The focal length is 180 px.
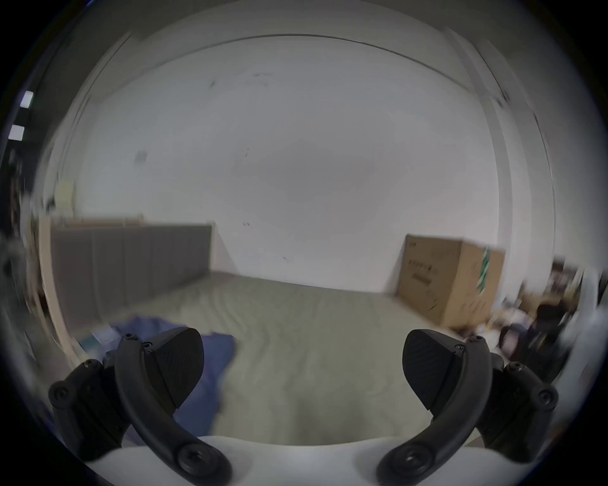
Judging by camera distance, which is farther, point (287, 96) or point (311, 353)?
point (287, 96)

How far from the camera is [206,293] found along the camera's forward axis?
2.802 feet

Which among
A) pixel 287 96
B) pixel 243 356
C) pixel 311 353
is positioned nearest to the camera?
pixel 243 356

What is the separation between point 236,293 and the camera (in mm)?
929

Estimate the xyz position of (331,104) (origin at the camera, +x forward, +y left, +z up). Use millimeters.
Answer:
(1203, -222, 1170)

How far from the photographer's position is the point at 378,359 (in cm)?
50.0

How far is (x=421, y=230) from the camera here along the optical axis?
128.6 cm

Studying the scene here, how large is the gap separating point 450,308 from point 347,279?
76.8 cm

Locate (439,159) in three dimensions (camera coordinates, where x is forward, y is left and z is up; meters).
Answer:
(1.221, -1.230, 0.772)

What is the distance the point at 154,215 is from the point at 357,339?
6.023 feet

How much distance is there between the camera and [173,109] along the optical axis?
46.62 inches

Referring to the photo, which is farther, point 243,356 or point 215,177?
point 215,177

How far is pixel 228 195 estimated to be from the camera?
1269 millimetres

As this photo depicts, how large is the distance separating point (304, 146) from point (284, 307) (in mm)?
1130

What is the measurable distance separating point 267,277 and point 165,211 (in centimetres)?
109.6

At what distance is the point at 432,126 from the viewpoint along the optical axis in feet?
3.87

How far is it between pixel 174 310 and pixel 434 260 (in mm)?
1394

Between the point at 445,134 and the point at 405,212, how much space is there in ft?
3.29

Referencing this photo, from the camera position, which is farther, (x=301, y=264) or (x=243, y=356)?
(x=301, y=264)

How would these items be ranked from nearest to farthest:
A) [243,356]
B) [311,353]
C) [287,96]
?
[243,356] < [311,353] < [287,96]

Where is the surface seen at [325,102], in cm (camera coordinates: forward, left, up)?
(120.2, -17.5, 118.1)

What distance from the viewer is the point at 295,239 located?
51.18 inches

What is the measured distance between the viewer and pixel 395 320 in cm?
80.6
